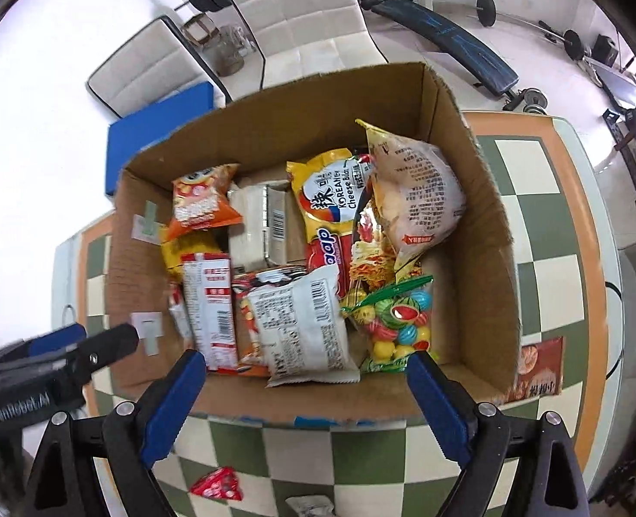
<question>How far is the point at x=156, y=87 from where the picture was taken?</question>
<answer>0.662 meters.</answer>
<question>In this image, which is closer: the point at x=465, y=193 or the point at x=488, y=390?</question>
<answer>The point at x=488, y=390.</answer>
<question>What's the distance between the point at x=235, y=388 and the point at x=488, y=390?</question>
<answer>0.201 meters.</answer>
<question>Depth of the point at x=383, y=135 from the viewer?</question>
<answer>0.168 meters.</answer>
